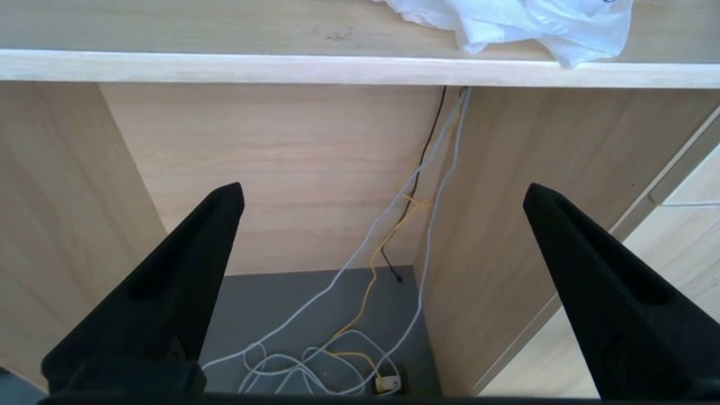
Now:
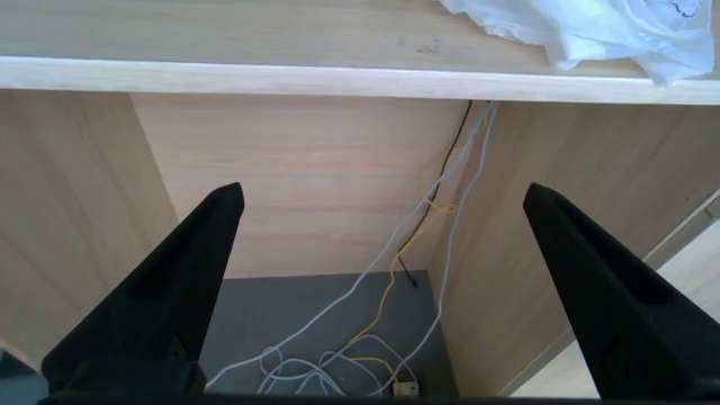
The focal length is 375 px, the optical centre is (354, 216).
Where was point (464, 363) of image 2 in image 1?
[445, 357]
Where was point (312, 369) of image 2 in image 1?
[295, 364]
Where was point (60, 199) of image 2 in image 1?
[24, 195]
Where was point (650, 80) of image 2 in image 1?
[557, 63]
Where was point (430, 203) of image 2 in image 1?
[409, 198]
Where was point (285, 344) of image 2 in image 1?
[267, 340]
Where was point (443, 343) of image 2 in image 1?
[427, 337]
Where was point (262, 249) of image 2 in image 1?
[245, 245]
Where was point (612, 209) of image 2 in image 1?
[569, 198]
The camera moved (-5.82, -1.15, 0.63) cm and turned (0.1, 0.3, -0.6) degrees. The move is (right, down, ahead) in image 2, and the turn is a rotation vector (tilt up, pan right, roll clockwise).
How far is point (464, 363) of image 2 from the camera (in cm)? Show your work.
Match in image 1: (445, 357)
Lens distortion: small
Corrected for the turn = (445, 357) rotated by (-0.1, -0.3, 0.6) degrees = (441, 359)
Shift in x = 441 - 464 = -23 px
Pixels from centre = 441 - 354 = 87 px
Depth = (focal length × move right - pixels from centre × move ahead) / shift = (375 × (-5.82) - 87 × 0.63) / (-23) = (-2182.5 - 54.81) / (-23) = -2237.31 / (-23) = 97.3 cm
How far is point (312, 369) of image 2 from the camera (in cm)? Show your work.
Match in image 1: (295, 364)
Lens distortion: small
Corrected for the turn = (295, 364) rotated by (-0.1, -0.3, 0.6) degrees = (291, 364)
Shift in x = 291 - 312 = -21 px
Pixels from centre = 291 - 354 = -63 px
Depth = (focal length × move right - pixels from centre × move ahead) / shift = (375 × (-5.82) - (-63) × 0.63) / (-21) = (-2182.5 - (-39.69)) / (-21) = -2142.81 / (-21) = 102.0 cm
